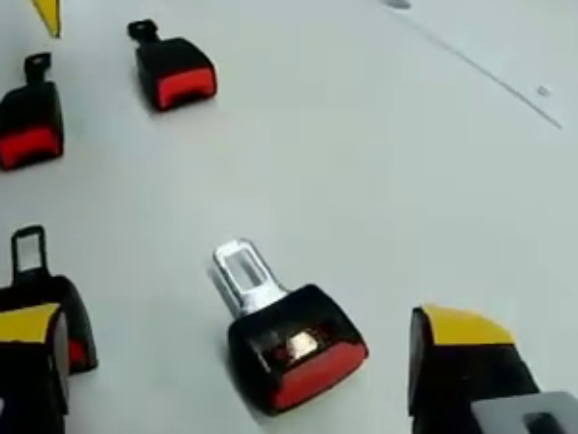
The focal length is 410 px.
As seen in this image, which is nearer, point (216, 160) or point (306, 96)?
point (216, 160)

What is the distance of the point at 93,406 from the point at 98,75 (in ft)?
0.889

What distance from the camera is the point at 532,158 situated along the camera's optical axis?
0.291 meters

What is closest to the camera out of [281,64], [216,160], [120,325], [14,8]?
[120,325]

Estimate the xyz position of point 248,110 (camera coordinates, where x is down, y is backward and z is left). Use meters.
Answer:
(-0.079, -0.293, 0.029)

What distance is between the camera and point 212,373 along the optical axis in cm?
17.7

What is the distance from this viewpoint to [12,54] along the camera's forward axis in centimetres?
32.3

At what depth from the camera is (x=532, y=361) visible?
0.618ft

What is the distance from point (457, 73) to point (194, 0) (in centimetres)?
30.6

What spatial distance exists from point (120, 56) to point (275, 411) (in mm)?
321

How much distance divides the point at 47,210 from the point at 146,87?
0.126 m

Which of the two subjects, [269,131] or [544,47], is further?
[544,47]

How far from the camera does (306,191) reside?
251 millimetres

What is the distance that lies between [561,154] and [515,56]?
0.168 metres

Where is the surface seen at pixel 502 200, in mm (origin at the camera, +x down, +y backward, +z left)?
(-5, -260, -151)

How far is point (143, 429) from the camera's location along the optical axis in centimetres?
15.6

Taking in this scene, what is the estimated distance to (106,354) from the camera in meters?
0.175

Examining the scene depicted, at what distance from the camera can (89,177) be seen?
0.782ft

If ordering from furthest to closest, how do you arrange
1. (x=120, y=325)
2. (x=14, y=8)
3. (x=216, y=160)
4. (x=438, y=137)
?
(x=14, y=8), (x=438, y=137), (x=216, y=160), (x=120, y=325)

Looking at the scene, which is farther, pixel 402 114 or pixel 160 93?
pixel 402 114

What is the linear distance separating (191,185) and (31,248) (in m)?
0.105

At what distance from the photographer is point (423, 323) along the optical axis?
0.339 ft

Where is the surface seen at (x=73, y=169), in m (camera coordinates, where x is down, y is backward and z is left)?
(-0.027, -0.241, 0.141)
